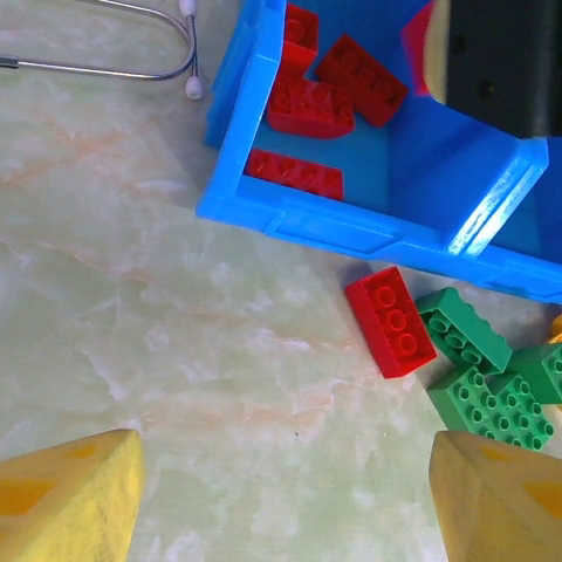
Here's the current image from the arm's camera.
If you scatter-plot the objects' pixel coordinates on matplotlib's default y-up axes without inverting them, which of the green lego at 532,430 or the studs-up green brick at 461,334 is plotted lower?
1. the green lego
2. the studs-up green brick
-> 2.
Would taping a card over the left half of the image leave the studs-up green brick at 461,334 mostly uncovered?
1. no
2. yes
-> 2.
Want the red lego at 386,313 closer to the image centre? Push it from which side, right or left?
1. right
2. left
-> 1.
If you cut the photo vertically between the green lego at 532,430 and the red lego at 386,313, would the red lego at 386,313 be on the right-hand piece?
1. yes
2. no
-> 2.
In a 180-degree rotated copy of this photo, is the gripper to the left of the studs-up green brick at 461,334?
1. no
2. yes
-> 1.
